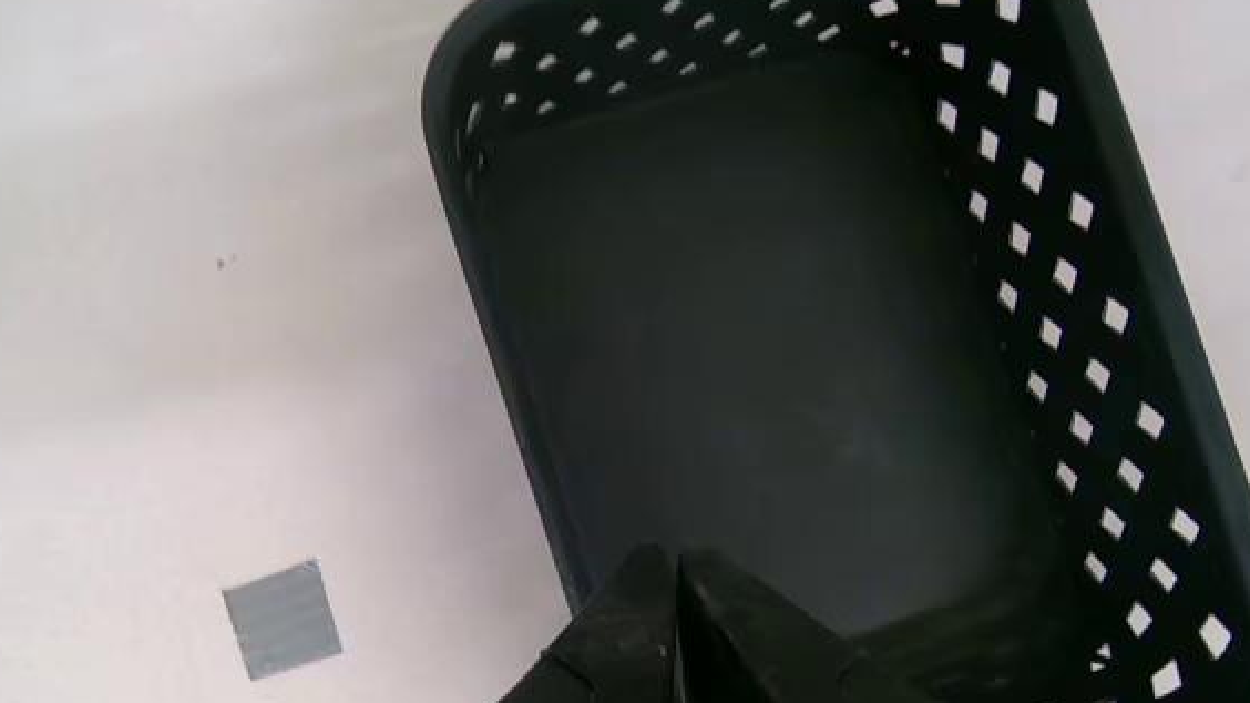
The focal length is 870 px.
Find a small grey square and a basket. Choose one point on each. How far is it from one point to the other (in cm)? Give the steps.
Small grey square: at (284, 619), depth: about 21.0 cm
Basket: at (836, 320), depth: about 22.3 cm
Gap across the image: about 15.6 cm
Depth gap = 22.3 - 21.0 = 1.3 cm
Distance = sqrt(gap across the image^2 + depth gap^2) = sqrt(15.6^2 + 1.3^2) = 15.7 cm
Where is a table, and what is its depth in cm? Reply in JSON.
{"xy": [85, 231], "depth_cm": 21.0}
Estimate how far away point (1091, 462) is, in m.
0.206
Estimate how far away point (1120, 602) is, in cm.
21.0
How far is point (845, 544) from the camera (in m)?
0.221
